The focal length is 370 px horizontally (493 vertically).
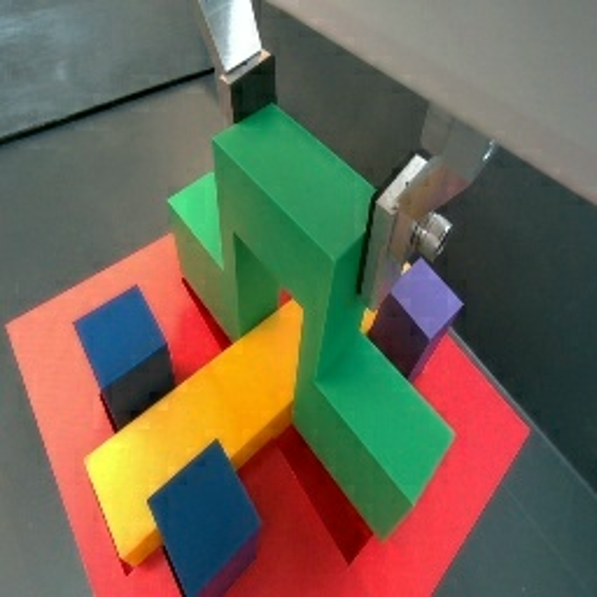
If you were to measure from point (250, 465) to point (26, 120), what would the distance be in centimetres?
36.1

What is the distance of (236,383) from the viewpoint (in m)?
0.185

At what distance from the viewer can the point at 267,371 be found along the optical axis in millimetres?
191

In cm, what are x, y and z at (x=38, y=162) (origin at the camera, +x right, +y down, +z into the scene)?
(-24.9, -10.0, 35.4)

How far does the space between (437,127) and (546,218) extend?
0.222 metres

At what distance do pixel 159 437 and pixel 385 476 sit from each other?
0.334 ft

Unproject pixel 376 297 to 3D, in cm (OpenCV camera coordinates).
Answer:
(2.8, 0.0, 12.3)

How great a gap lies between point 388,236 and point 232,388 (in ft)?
0.358

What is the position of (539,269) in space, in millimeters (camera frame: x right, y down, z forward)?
(185, -16, 268)

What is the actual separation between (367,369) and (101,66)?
1.328 feet

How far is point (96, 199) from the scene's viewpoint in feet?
1.119

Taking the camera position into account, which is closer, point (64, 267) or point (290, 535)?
point (290, 535)

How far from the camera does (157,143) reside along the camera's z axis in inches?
15.30

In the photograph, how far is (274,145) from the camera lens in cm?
13.5

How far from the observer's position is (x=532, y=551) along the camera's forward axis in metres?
0.247

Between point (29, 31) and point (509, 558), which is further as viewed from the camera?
point (29, 31)

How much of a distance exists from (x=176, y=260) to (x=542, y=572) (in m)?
0.295

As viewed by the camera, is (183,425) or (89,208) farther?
(89,208)

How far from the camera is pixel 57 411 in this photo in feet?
0.639

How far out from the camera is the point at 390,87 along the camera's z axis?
321mm

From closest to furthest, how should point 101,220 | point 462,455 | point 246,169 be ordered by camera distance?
point 246,169, point 462,455, point 101,220

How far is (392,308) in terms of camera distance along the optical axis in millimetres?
195

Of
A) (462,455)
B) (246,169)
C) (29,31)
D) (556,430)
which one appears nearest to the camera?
(246,169)
